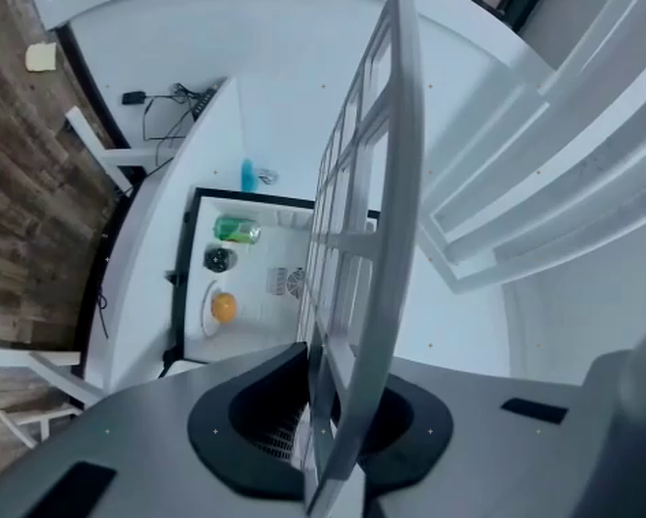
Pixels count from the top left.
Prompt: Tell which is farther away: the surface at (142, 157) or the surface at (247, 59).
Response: surface at (142, 157)

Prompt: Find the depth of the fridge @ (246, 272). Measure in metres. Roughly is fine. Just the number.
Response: 0.63

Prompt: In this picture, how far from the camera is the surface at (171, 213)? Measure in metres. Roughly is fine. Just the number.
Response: 0.37

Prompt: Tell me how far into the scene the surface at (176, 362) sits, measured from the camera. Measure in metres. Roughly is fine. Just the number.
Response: 0.32

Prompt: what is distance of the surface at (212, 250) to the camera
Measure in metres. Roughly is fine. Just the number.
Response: 0.47

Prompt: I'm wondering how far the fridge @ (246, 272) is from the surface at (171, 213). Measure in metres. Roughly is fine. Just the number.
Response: 0.30

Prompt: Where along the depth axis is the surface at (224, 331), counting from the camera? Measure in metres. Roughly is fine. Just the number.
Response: 0.58

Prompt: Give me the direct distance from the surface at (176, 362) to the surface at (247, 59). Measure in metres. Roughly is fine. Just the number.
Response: 0.83

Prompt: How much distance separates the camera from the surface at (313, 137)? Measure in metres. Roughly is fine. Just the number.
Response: 0.75

